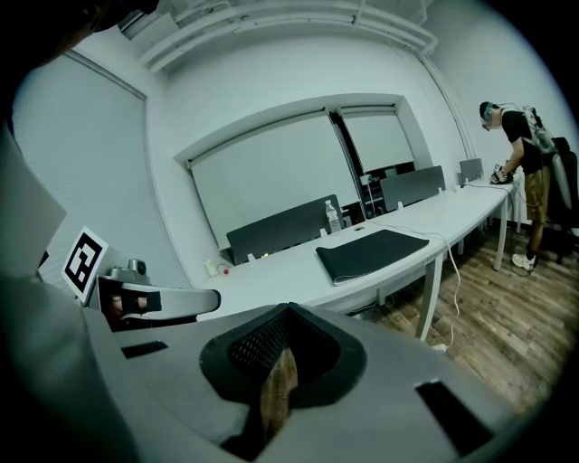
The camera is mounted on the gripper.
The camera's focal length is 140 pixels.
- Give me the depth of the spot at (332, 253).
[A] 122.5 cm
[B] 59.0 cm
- [B] 59.0 cm
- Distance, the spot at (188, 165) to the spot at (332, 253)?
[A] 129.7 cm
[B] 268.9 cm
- [A] 129.7 cm
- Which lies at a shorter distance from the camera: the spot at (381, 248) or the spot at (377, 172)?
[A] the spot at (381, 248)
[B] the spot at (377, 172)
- [A] the spot at (381, 248)
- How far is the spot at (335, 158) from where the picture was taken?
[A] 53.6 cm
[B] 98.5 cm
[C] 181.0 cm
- [B] 98.5 cm
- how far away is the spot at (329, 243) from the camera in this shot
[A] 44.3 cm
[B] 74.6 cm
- [B] 74.6 cm
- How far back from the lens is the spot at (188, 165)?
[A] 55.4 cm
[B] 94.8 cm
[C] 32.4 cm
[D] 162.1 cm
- [B] 94.8 cm
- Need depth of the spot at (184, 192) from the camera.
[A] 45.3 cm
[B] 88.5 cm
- [B] 88.5 cm
